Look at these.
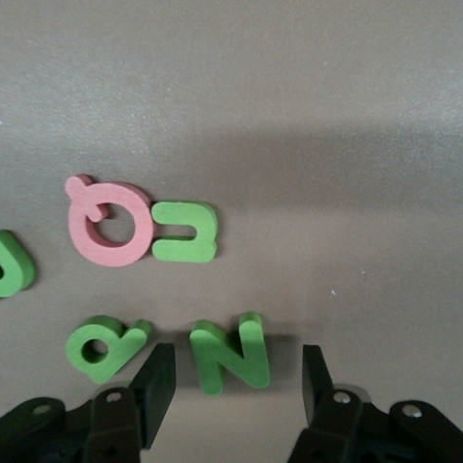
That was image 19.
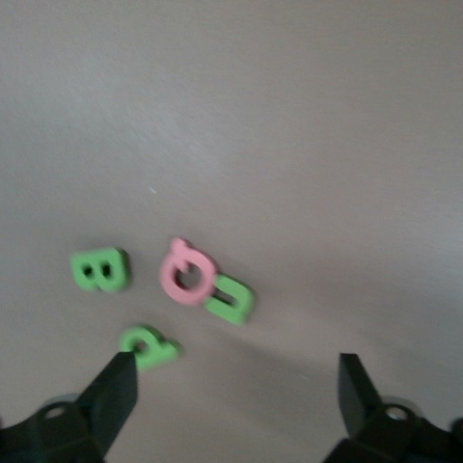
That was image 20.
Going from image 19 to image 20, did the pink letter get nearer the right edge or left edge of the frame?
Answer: right edge
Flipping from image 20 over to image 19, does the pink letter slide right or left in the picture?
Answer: left
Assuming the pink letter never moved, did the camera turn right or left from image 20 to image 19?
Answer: right
